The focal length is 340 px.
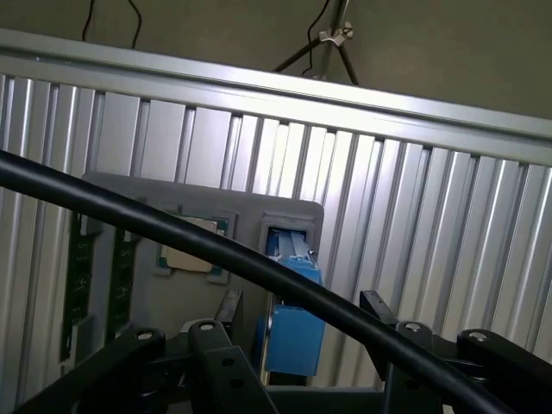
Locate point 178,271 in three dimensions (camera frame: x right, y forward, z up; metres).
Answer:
(-0.081, 0.284, -0.051)

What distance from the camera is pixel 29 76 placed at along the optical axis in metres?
0.285

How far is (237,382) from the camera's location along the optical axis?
0.240 ft

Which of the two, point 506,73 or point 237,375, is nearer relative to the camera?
point 237,375

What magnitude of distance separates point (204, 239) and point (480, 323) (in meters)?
0.301

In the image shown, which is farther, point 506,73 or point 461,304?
point 506,73

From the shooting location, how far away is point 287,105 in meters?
0.281

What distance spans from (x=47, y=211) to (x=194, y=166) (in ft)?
0.449

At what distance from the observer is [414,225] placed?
0.934ft

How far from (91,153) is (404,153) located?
265 millimetres

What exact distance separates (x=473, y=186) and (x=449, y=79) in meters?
1.027

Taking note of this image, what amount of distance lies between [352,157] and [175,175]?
14.9 centimetres

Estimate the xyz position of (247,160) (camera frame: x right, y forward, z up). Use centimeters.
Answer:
(-2.4, 28.4, 4.2)

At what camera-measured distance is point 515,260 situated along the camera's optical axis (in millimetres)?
283

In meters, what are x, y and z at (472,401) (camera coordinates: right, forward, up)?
(0.041, 0.070, -0.040)

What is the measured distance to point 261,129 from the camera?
28.2 centimetres

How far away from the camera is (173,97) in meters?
0.282

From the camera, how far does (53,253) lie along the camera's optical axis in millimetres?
296

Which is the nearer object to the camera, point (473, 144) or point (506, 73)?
point (473, 144)

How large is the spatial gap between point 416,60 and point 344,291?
1.091 meters

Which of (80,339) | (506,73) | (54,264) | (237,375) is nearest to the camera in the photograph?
(237,375)

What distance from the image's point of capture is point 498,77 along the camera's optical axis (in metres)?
1.115

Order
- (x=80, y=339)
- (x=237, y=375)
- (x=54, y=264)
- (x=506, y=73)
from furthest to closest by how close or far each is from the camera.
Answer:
(x=506, y=73), (x=54, y=264), (x=80, y=339), (x=237, y=375)
